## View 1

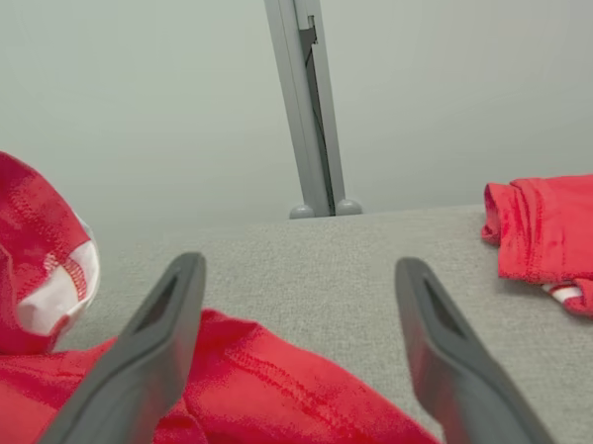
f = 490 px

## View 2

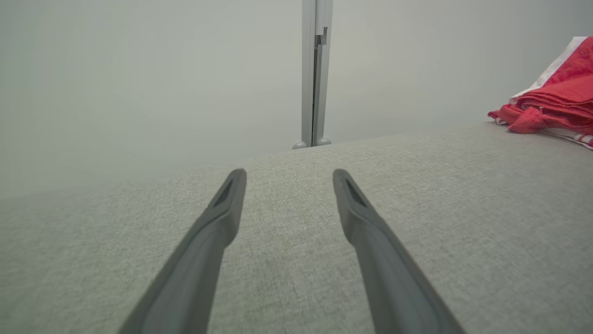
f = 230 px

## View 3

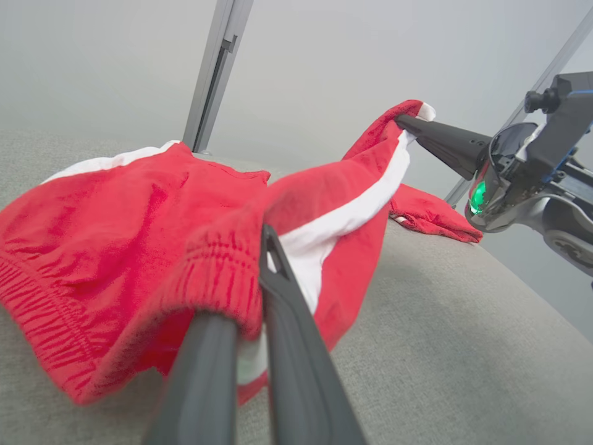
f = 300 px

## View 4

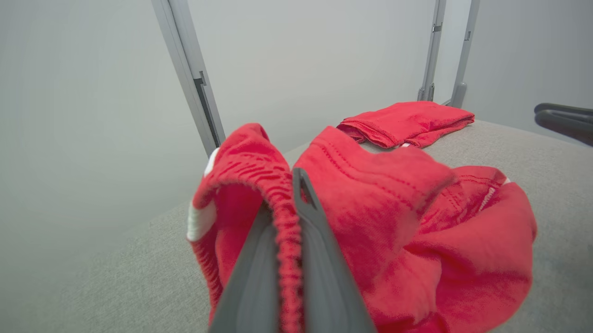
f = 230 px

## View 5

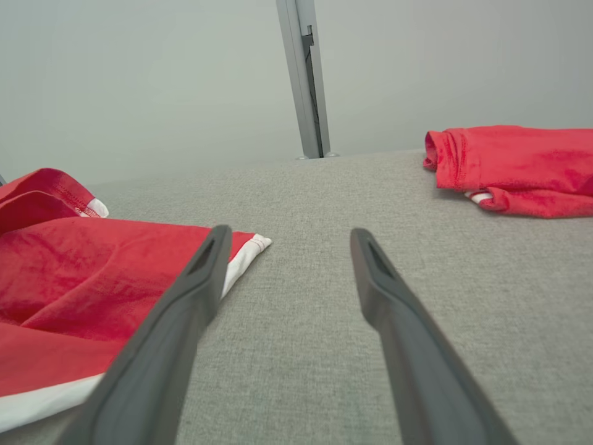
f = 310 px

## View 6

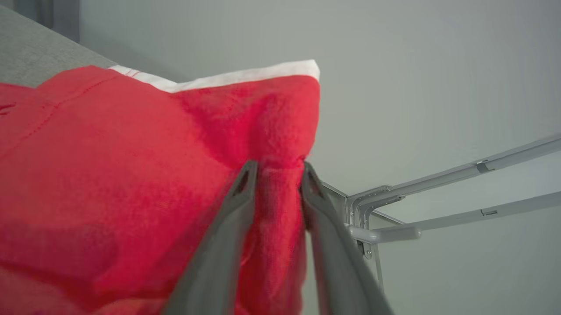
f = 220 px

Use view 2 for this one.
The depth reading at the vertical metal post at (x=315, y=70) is 53.1 centimeters.
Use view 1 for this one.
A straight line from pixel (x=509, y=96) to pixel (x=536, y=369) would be 49.1 centimeters long.
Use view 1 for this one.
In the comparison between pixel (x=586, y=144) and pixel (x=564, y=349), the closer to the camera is pixel (x=564, y=349).
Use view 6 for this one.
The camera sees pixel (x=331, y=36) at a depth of 41.1 centimeters.
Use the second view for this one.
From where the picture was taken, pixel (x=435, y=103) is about 68.3 centimeters away.
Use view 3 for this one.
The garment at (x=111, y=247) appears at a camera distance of 15.6 centimeters.
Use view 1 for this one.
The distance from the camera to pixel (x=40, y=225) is 20.8 centimeters.
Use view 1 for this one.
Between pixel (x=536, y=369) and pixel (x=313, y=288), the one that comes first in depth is pixel (x=536, y=369).
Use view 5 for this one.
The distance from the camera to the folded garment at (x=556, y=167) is 24.5 centimeters.
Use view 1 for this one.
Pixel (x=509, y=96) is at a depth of 62.9 centimeters.
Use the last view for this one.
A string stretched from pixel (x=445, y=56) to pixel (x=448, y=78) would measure 4.3 centimeters.
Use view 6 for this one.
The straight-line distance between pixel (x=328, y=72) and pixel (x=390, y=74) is 13.6 centimeters.
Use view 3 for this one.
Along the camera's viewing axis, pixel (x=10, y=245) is 14.1 centimeters out.
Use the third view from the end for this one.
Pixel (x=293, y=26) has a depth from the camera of 62.5 centimeters.
